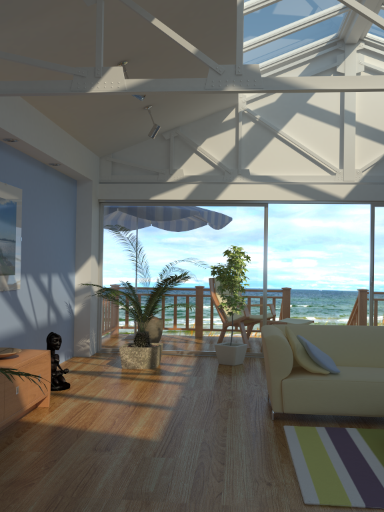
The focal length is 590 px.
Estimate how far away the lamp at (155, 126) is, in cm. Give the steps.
Opposite edges: (149, 105), (154, 138)
Physical size: about 36.7 cm
Apparent size = sqrt((154 - 149)^2 + (138 - 105)^2) = 33 px
Distance = focal length * physical size / apparent size = 590 * 36.7 / 33 = 656.2 cm
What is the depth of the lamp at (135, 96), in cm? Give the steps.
Opposite edges: (121, 61), (142, 100)
Physical size: about 38.4 cm
Apparent size = sqrt((142 - 121)^2 + (100 - 61)^2) = 44 px
Distance = focal length * physical size / apparent size = 590 * 38.4 / 44 = 514.9 cm
